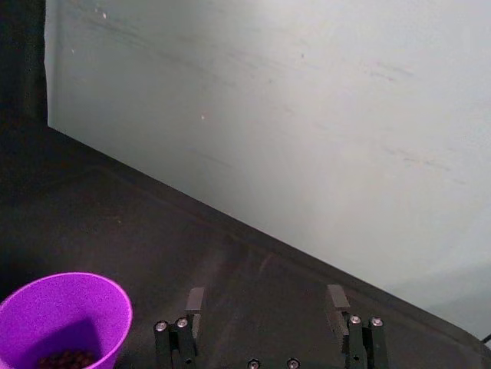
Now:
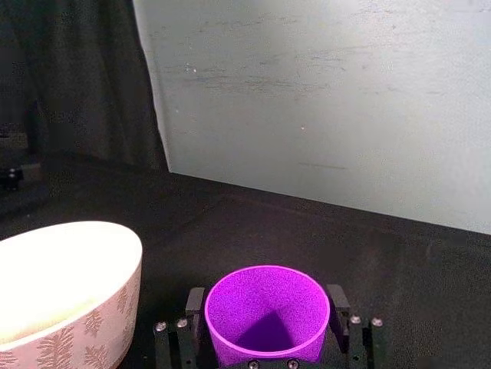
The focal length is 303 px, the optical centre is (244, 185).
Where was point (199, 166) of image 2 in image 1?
[86, 120]
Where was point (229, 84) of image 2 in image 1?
[139, 46]
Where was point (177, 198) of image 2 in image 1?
[39, 157]
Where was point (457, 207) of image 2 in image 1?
[309, 224]
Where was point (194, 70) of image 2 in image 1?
[104, 15]
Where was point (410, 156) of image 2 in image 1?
[286, 172]
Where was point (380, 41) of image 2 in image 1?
[289, 63]
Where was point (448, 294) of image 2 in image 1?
[262, 303]
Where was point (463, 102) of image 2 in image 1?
[335, 140]
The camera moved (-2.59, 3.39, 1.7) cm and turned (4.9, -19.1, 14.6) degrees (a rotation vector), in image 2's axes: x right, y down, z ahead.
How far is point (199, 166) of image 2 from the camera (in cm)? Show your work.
In image 1: (86, 120)
Lens distortion: small
Without the rotation = (86, 120) rotated by (-4.9, 19.1, -14.6) degrees = (193, 177)
Parallax in y = 177 − 166 = 11 px
Pixels from centre = 177 − 185 = -8 px
Depth = (focal length × move down − pixels from centre × move ahead) ÷ parallax = (303 × 3.39 − (-8) × 1.7) ÷ 11 = (1027.17 − (-13.6)) ÷ 11 = 1040.77 ÷ 11 = 94.6 cm
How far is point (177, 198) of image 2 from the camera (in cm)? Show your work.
In image 1: (39, 157)
Lens distortion: small
Without the rotation = (39, 157) rotated by (-4.9, 19.1, -14.6) degrees = (165, 218)
Parallax in y = 218 − 198 = 20 px
Pixels from centre = 218 − 185 = 33 px
Depth = (focal length × move down − pixels from centre × move ahead) ÷ parallax = (303 × 3.39 − 33 × 1.7) ÷ 20 = (1027.17 − 56.1) ÷ 20 = 971.07 ÷ 20 = 48.6 cm
